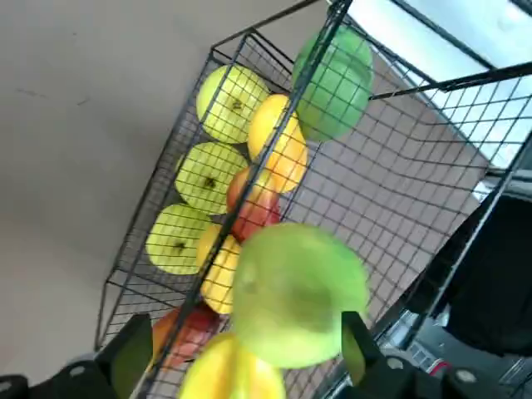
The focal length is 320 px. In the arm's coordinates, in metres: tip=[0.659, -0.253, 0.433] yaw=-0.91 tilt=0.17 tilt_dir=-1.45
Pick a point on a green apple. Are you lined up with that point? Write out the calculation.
Green apple: at (299, 291)
Going straight down, the gripper lands at: (246, 293)
Gap right in the picture ≈ 0.026 m
Gap up in the picture ≈ 0.006 m
Picture right, in the arm's axes = (cos(yaw), sin(yaw)) = (cos(-0.91), sin(-0.91)) = (0.614, -0.790)
Picture up, in the arm's axes = (-sin(yaw), cos(yaw)) = (0.790, 0.614)
Move = gap right * picture right + gap up * picture up = 0.026 * (0.614, -0.790) + 0.006 * (0.790, 0.614) = (0.021, -0.017) m
Target = tip + move = (0.659, -0.253) + (0.021, -0.017) = (0.680, -0.270) m
Length of the move = sqrt(0.021^2 + (-0.017)^2) = 0.027 m
Lined up (within 0.02 m)? 0.027 >= 0.02, so no
